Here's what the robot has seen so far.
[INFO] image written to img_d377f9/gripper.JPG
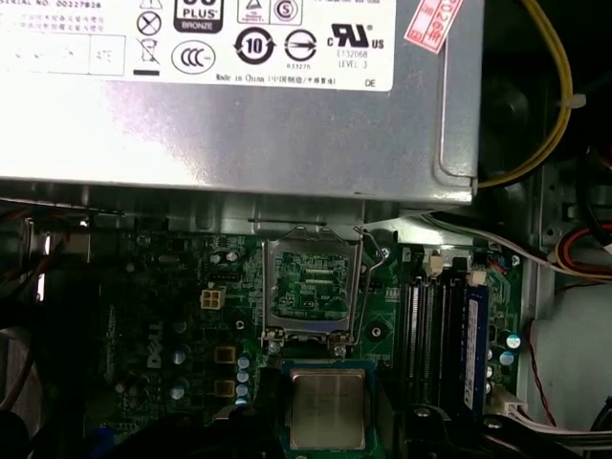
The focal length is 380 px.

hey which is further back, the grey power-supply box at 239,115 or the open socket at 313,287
The open socket.
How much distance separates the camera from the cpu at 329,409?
5.9 inches.
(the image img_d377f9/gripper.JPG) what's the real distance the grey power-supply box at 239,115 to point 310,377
4.5 inches.
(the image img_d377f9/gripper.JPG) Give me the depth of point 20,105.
2.6 inches.
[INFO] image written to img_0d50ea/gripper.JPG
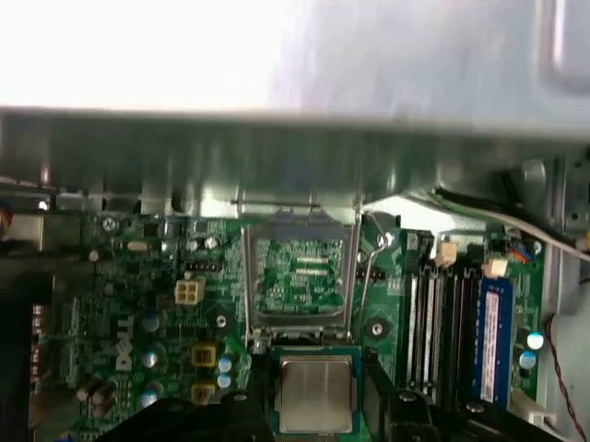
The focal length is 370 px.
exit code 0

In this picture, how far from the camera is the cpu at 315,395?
5.3 inches.
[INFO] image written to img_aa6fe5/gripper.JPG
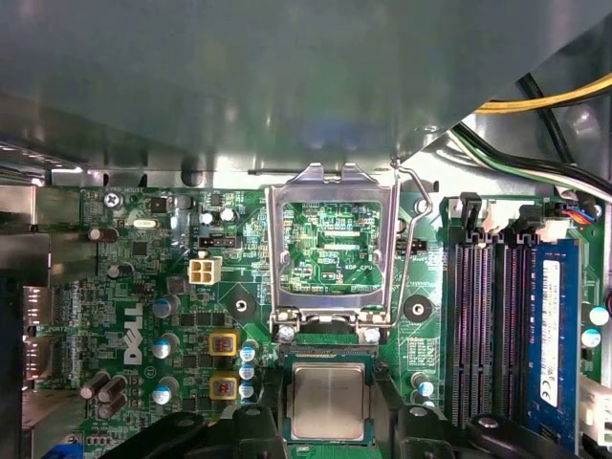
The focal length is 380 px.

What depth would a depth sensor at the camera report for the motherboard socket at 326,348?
6.2 inches.
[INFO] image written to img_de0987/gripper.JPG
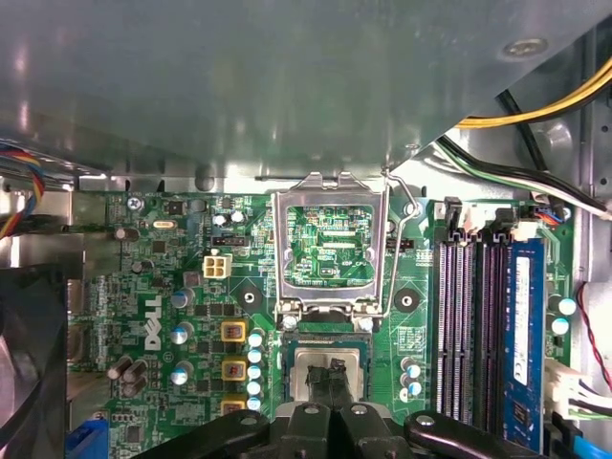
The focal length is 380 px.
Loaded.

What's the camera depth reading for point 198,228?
7.2 inches.
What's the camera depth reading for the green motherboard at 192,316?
7.2 inches.
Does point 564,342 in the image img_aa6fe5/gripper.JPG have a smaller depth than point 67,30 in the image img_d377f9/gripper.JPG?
Nope.
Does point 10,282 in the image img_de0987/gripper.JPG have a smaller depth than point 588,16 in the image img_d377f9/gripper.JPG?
Yep.
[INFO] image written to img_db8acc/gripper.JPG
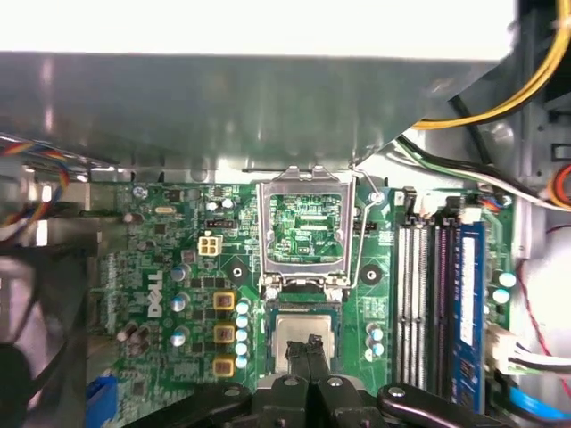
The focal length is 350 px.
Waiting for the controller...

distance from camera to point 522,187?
7.4 inches.
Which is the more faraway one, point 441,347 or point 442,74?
Point 441,347.
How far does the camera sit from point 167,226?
7.9 inches.
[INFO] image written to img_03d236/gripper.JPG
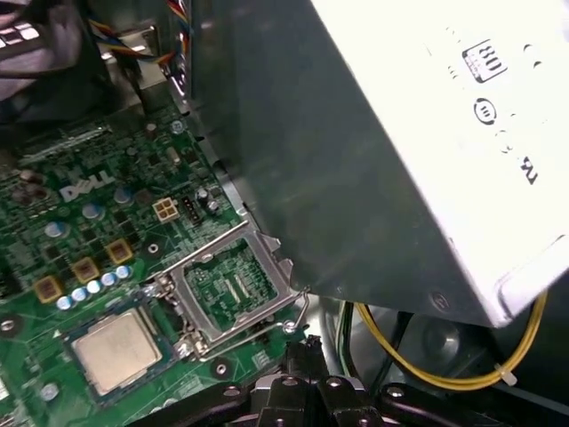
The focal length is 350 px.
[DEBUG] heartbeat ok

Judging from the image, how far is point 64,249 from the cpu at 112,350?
2.3 inches.
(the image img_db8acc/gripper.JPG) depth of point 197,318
7.9 inches.
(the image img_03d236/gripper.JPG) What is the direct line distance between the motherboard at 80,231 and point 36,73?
3.4 inches.
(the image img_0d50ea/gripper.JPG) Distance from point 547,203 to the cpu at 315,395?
6.0 inches.
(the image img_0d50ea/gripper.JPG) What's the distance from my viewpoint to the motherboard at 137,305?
6.9 inches.
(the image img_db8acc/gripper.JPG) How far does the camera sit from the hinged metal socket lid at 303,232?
7.9 inches.
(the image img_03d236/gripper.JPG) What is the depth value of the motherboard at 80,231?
7.2 inches.
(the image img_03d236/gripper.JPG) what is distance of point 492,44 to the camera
3.3 inches.
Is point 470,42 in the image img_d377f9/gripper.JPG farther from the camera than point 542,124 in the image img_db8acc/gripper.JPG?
Nope.
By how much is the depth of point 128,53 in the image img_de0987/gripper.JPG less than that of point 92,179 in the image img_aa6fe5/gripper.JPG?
4.4 inches.
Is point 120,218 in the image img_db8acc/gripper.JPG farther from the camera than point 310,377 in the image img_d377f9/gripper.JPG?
Yep.
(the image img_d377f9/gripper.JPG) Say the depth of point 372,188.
2.7 inches.
